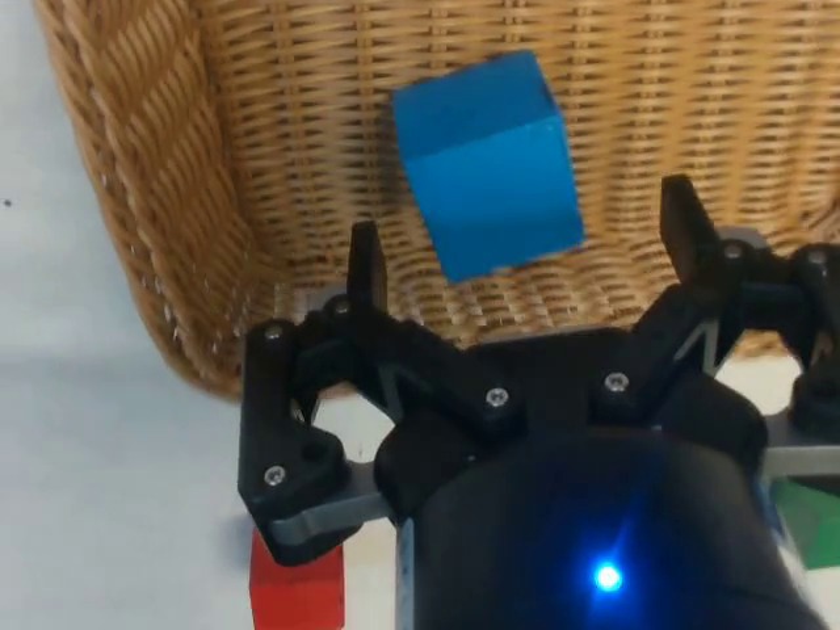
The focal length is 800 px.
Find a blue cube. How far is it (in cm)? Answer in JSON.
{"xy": [488, 162], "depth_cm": 24.1}
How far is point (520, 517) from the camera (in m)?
0.112
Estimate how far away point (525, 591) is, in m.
0.103
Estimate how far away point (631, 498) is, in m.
0.111
